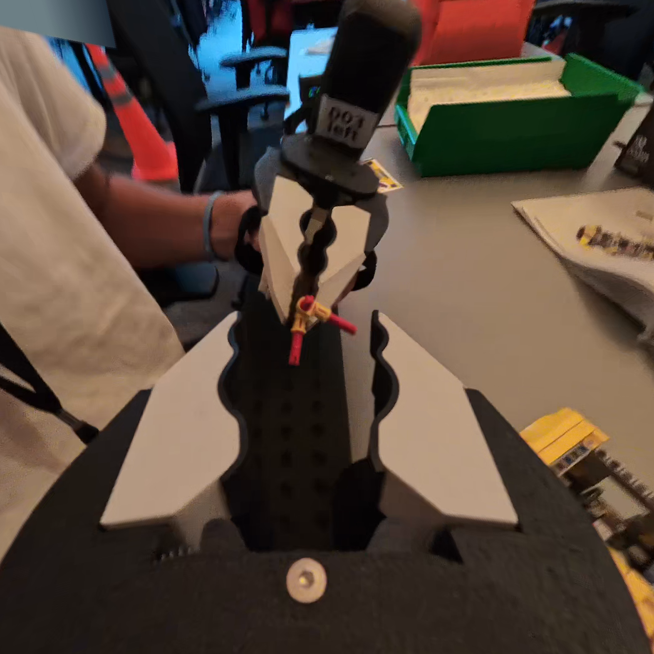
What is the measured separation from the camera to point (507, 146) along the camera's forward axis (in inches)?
21.02

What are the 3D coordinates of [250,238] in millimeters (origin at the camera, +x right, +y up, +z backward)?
(-59, 66, -258)

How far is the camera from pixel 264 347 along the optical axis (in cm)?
30.6

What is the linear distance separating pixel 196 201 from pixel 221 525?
389 mm

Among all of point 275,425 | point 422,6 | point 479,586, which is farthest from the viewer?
point 422,6

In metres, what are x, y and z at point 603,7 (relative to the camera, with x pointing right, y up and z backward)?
(0.649, 0.749, -0.881)

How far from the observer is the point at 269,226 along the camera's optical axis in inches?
7.29

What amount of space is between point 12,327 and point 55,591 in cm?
21.1

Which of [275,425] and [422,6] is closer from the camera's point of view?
[275,425]

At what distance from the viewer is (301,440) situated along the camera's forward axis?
0.243 metres

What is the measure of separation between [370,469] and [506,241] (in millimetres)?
352

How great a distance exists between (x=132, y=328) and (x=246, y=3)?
125.62 inches

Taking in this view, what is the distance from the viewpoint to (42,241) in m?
0.211

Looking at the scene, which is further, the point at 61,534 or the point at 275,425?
the point at 275,425

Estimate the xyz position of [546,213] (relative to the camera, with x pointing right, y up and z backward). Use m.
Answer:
(0.294, 0.150, -0.479)

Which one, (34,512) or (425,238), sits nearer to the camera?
(34,512)

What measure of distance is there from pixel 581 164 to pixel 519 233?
0.226 meters

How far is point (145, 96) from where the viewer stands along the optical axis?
273.4cm

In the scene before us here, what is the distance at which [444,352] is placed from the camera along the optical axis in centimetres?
32.5

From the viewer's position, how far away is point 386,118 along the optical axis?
0.765 m

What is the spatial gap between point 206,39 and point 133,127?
2.686 m

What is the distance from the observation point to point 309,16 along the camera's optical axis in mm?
2407

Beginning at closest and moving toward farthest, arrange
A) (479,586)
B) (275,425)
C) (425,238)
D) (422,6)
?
(479,586) → (275,425) → (425,238) → (422,6)
